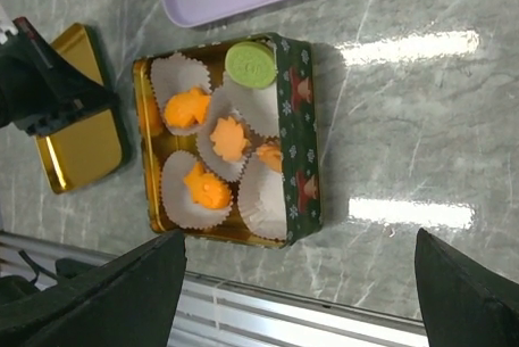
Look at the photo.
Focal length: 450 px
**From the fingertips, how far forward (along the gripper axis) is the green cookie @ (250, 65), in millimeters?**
240

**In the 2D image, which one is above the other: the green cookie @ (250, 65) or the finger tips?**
the green cookie @ (250, 65)

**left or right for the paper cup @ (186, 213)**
left

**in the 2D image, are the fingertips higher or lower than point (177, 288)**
higher

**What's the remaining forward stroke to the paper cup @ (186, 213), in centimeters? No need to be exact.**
19

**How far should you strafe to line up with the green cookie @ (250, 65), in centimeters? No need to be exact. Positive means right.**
-5

